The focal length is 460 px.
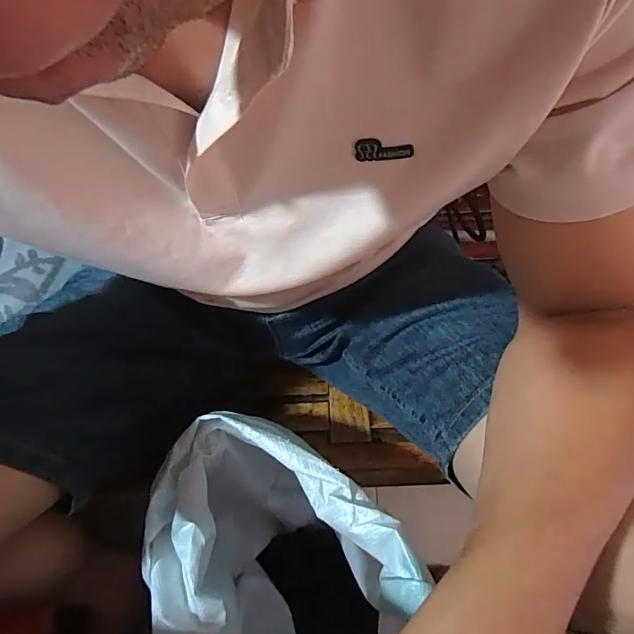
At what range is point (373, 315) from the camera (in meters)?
0.429

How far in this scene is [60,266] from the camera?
1.765 ft

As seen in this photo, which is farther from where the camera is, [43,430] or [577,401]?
[43,430]

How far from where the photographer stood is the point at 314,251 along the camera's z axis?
0.287 meters

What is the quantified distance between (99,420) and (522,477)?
34.0cm

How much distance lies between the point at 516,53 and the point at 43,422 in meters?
0.393

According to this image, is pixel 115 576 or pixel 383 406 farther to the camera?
pixel 115 576

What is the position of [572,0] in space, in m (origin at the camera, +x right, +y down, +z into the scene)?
(0.094, -0.116, 0.170)

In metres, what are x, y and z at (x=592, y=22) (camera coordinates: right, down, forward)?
(0.103, -0.109, 0.172)

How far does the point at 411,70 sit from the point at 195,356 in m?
0.339

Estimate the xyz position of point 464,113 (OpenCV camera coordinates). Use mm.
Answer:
(68, -94, 214)

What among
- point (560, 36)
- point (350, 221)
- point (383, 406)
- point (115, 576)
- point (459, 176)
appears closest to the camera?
point (560, 36)

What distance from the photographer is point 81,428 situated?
15.30 inches

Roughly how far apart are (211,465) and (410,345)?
0.228 m

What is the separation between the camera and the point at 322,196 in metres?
0.270

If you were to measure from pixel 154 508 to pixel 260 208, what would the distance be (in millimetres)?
326

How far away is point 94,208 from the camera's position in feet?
0.821

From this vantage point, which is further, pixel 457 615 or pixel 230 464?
pixel 230 464

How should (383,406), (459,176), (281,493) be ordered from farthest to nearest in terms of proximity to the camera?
1. (281,493)
2. (383,406)
3. (459,176)

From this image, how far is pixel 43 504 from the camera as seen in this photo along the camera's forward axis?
1.256 feet

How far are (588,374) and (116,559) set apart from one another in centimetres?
69.6

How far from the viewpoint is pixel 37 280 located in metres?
0.529

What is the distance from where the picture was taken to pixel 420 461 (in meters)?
0.514
